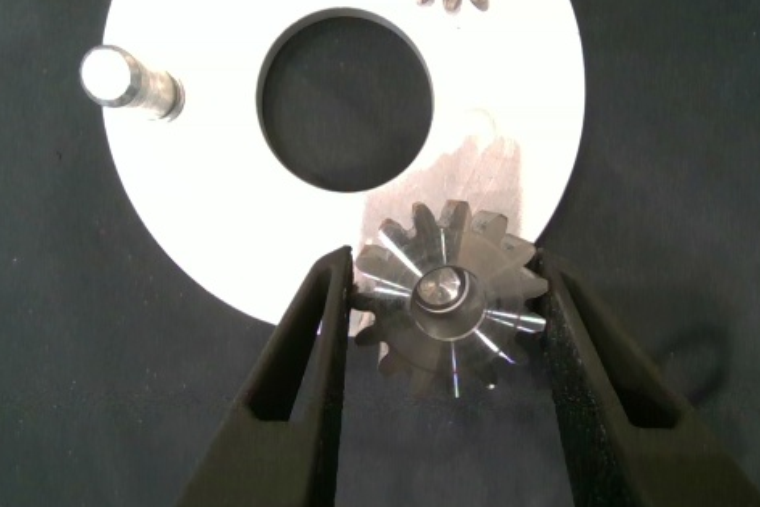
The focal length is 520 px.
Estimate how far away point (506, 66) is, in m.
0.149
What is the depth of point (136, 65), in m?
0.122
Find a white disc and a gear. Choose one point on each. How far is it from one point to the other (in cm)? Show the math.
White disc: pixel (242, 221), depth ~ 15.3 cm
Gear: pixel (450, 282), depth ~ 10.7 cm
Offset across the image ~ 5.9 cm
Depth offset = 15.3 - 10.7 = 4.6 cm
Distance = sqrt(offset across the image**2 + depth offset**2) = sqrt(5.9**2 + 4.6**2) = 7.5 cm
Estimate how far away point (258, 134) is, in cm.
14.9
